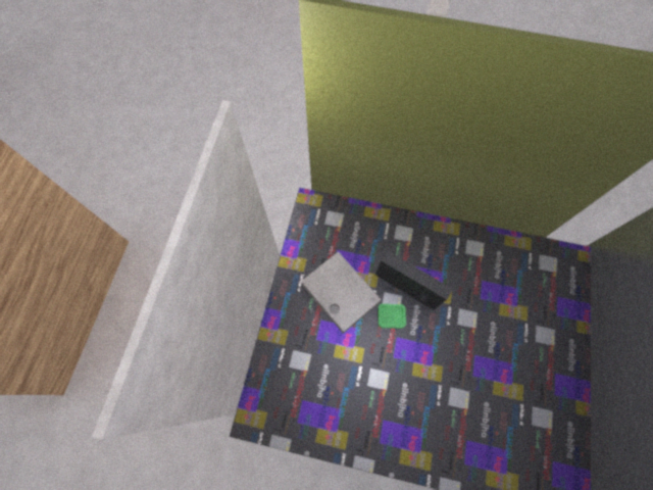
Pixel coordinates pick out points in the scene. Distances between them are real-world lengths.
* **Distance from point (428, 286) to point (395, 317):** 157 mm
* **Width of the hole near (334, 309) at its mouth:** 30 mm
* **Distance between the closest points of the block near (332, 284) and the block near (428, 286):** 47 mm
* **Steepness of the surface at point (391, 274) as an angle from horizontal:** 90 degrees
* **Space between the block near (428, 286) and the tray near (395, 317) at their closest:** 39 mm
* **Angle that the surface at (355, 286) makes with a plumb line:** 90 degrees
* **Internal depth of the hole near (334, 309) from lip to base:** 20 mm
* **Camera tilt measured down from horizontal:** 69 degrees
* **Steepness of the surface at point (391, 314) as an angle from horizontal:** 0 degrees
